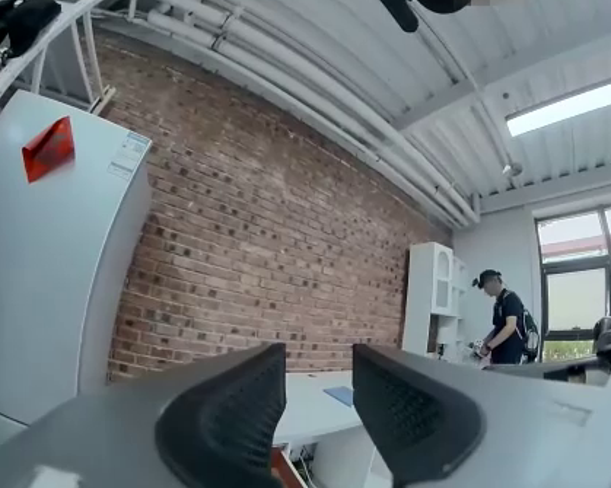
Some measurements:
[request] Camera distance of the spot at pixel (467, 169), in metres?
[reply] The estimated depth of the spot at pixel (467, 169) from the camera is 2.074 m.
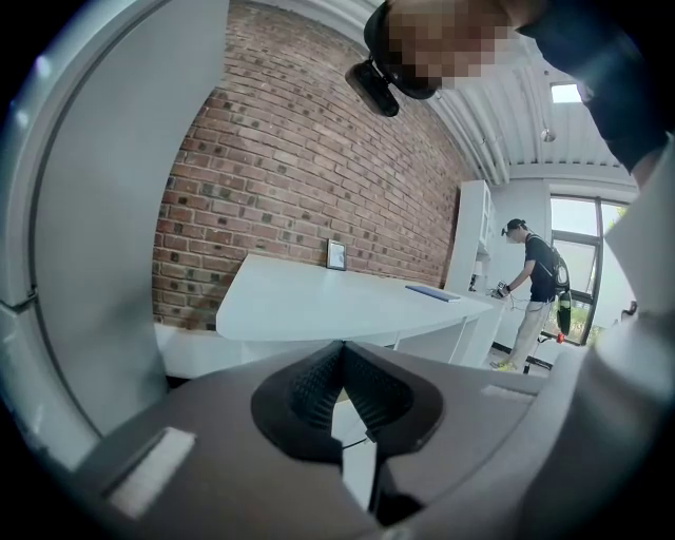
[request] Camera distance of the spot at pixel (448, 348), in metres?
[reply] The estimated depth of the spot at pixel (448, 348) from the camera is 0.605 m.
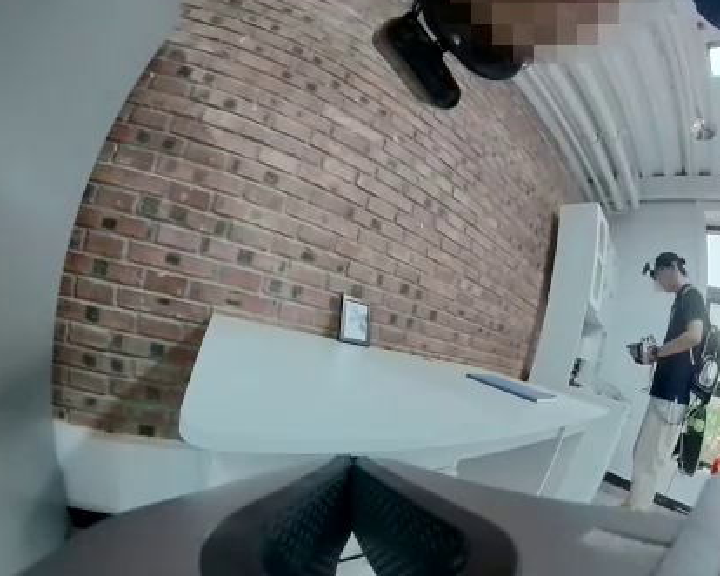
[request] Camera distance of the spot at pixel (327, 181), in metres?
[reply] The estimated depth of the spot at pixel (327, 181) from the camera is 0.761 m.
